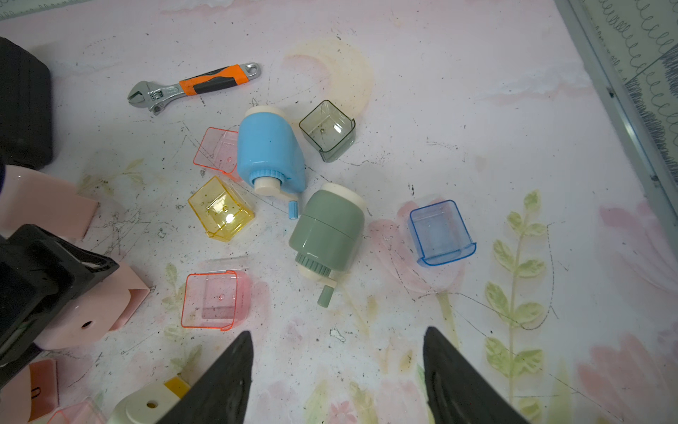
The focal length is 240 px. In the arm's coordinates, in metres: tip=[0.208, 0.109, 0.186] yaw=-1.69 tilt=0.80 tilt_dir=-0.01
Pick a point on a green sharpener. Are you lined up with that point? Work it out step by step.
Green sharpener: pixel (327, 235)
Where the gripper would land if it went straight down: (353, 313)
Gap right in the image ≈ -0.018 m
Gap up in the image ≈ 0.062 m
Image right, in the arm's axes = (cos(yaw), sin(yaw)) = (cos(-1.69), sin(-1.69)) = (-0.119, -0.993)
Image up, in the arm's axes = (-sin(yaw), cos(yaw)) = (0.993, -0.119)
Move = gap right × image right + gap up × image up = -0.018 × (-0.119, -0.993) + 0.062 × (0.993, -0.119) = (0.064, 0.010) m
Goal = tip + move = (0.208, 0.109) + (0.064, 0.010) = (0.272, 0.119) m
Distance to move = √(0.064² + 0.010²) = 0.065 m
Lined up (within 0.02 m)? 0.065 ≥ 0.02, so no
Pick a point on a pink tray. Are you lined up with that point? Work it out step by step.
Pink tray: pixel (213, 301)
Where the gripper would land if it went straight down: (353, 313)
Gap right in the image ≈ -0.163 m
Gap up in the image ≈ 0.010 m
Image right, in the arm's axes = (cos(yaw), sin(yaw)) = (cos(-1.69), sin(-1.69)) = (-0.119, -0.993)
Image up, in the arm's axes = (-sin(yaw), cos(yaw)) = (0.993, -0.119)
Move = gap right × image right + gap up × image up = -0.163 × (-0.119, -0.993) + 0.010 × (0.993, -0.119) = (0.029, 0.161) m
Goal = tip + move = (0.208, 0.109) + (0.029, 0.161) = (0.237, 0.270) m
Distance to move = √(0.029² + 0.161²) = 0.164 m
Lined up (within 0.02 m)? 0.164 ≥ 0.02, so no
